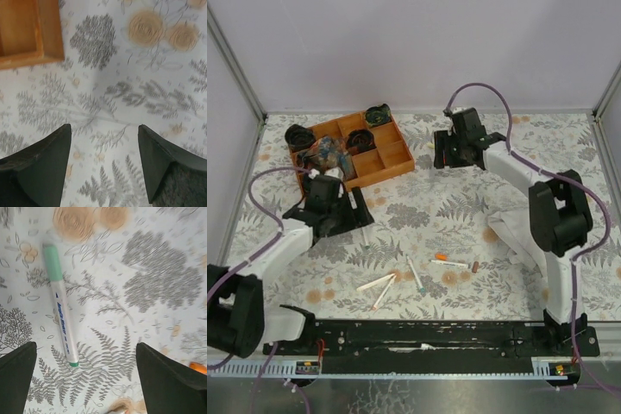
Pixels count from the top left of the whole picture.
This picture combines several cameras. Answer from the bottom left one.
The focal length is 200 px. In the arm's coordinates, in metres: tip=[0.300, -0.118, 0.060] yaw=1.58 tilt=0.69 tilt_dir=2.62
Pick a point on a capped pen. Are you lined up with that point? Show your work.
Capped pen: pixel (61, 307)
Where the gripper would land if lowered straight down: (64, 324)
Error right in the picture ≈ -0.002 m
Error up in the picture ≈ 0.018 m
Picture right, in the arm's axes = (cos(yaw), sin(yaw)) = (cos(1.58), sin(1.58)) = (-0.009, 1.000)
Picture up, in the arm's axes = (-sin(yaw), cos(yaw)) = (-1.000, -0.009)
Move = error right × picture right + error up × picture up = -0.002 × (-0.009, 1.000) + 0.018 × (-1.000, -0.009) = (-0.018, -0.002) m
Target = tip + move = (0.300, -0.118) + (-0.018, -0.002) = (0.282, -0.120) m
Length of the move = √((-0.018)² + (-0.002)²) = 0.018 m
Lined up (within 0.02 m)? 0.018 < 0.02, so yes
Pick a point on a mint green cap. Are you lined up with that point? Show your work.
Mint green cap: pixel (52, 260)
Where the gripper would land if lowered straight down: (64, 324)
Error right in the picture ≈ -0.008 m
Error up in the picture ≈ 0.062 m
Picture right, in the arm's axes = (cos(yaw), sin(yaw)) = (cos(1.58), sin(1.58)) = (-0.009, 1.000)
Picture up, in the arm's axes = (-sin(yaw), cos(yaw)) = (-1.000, -0.009)
Move = error right × picture right + error up × picture up = -0.008 × (-0.009, 1.000) + 0.062 × (-1.000, -0.009) = (-0.062, -0.009) m
Target = tip + move = (0.300, -0.118) + (-0.062, -0.009) = (0.238, -0.127) m
Length of the move = √((-0.062)² + (-0.009)²) = 0.063 m
Lined up (within 0.02 m)? 0.063 ≥ 0.02, so no
